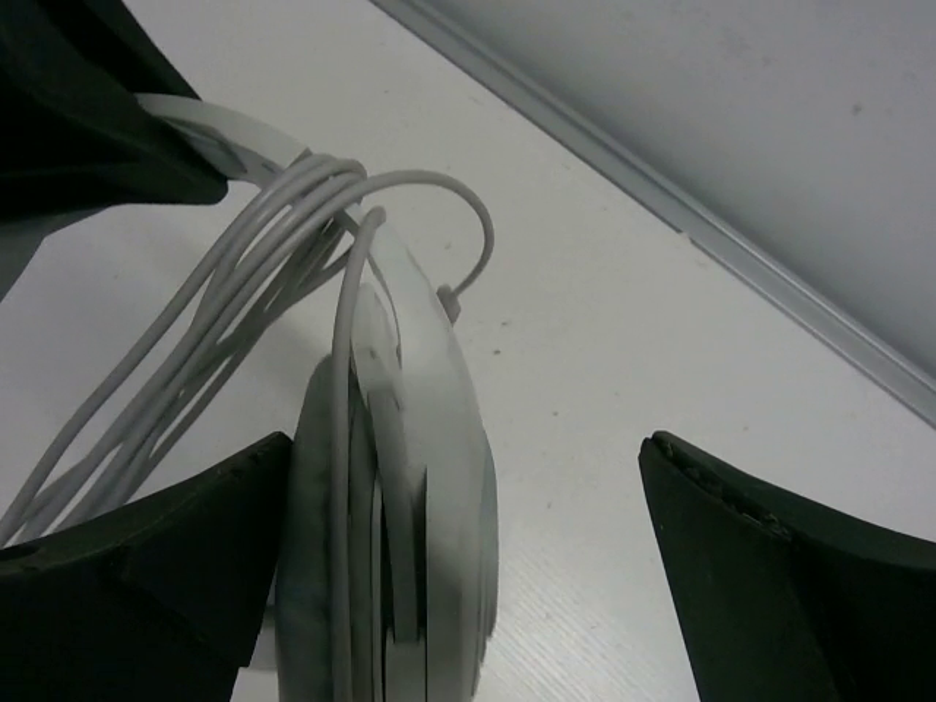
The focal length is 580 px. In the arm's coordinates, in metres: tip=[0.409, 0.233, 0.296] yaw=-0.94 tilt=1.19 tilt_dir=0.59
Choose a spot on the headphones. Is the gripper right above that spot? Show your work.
Headphones: at (385, 588)
Where the gripper would land: (467, 445)
Offset right in the picture: about -0.019 m
Offset up in the picture: about -0.033 m
Picture right, in the arm's axes = (cos(yaw), sin(yaw)) = (cos(-0.94), sin(-0.94)) = (0.590, -0.808)
Picture up, in the arm's axes = (-sin(yaw), cos(yaw)) = (0.808, 0.590)
Move = offset right * picture right + offset up * picture up = -0.019 * (0.590, -0.808) + (-0.033) * (0.808, 0.590) = (-0.038, -0.004) m
Target = tip + move = (0.409, 0.233) + (-0.038, -0.004) = (0.371, 0.229) m
Length of the move = sqrt((-0.038)^2 + (-0.004)^2) = 0.038 m
Lined up (within 0.02 m)? 0.038 >= 0.02, so no
